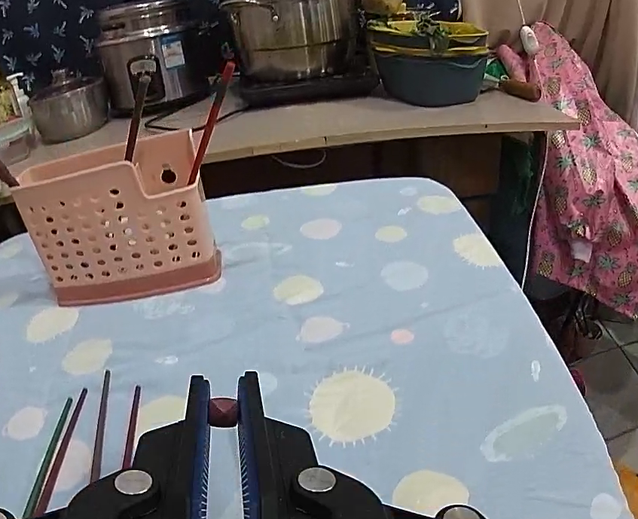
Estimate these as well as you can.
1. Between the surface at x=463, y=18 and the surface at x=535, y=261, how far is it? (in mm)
626 millimetres.
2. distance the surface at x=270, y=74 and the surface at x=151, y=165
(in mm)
521 millimetres.
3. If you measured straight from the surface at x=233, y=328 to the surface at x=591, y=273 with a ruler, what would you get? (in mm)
845 millimetres.
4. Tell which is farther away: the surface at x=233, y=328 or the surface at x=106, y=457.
The surface at x=233, y=328.
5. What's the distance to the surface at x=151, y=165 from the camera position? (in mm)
447 millimetres.
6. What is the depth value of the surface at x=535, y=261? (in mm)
958 millimetres.
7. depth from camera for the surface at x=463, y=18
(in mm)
1056 millimetres.
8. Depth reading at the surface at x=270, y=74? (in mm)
883 millimetres.
